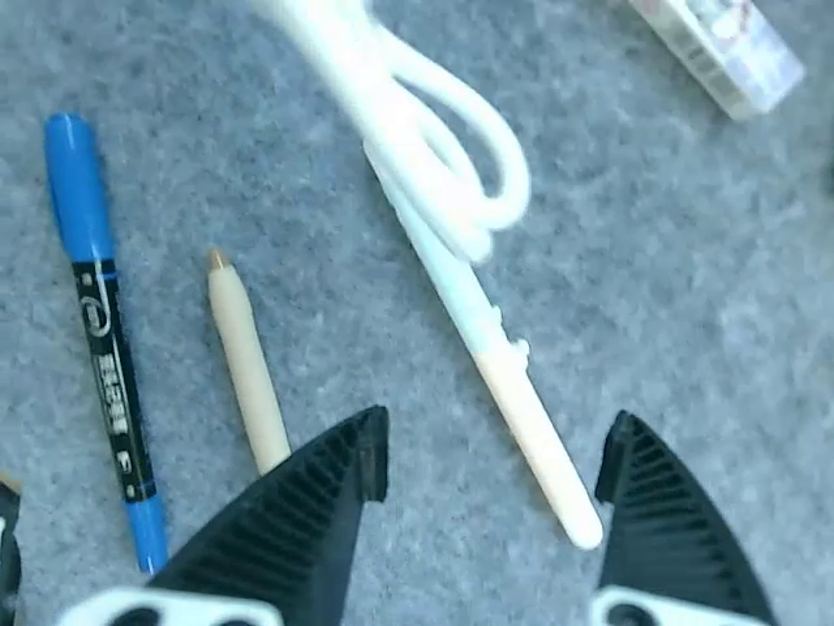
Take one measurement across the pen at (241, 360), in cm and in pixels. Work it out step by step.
Real size ≈ 1.1 cm
Opposite edges: (228, 364), (263, 354)
Size in pixels = √((263 − 228)² + (364 − 354)²) = 36 px
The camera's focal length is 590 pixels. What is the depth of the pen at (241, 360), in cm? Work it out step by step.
Depth = focal length × real size / size in pixels = 590 × 1.1 / 36 = 18.0 cm
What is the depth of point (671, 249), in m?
0.178
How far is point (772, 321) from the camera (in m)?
0.182
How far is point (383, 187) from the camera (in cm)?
17.2
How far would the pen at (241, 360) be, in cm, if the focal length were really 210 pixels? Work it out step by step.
Depth = focal length × real size / size in pixels = 210 × 1.1 / 36 = 6.4 cm
